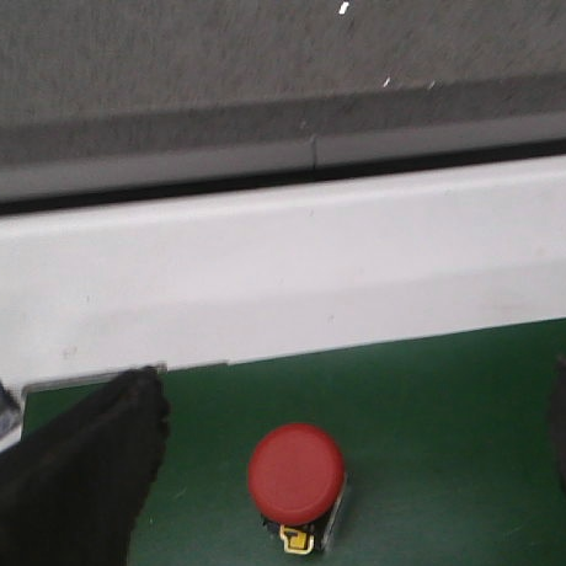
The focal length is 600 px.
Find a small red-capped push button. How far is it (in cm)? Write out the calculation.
Pixel: (295, 468)
Edge pixels: (273, 430), (318, 519)
Apparent size = √((318 - 273)² + (519 - 430)²) = 100 px
True size ≈ 3.8 cm
Distance from the camera = focal length × true size / apparent size = 600 × 3.8 / 100 = 22.8 cm
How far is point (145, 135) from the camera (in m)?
0.417
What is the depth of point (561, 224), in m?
0.461
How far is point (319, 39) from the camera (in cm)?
42.9
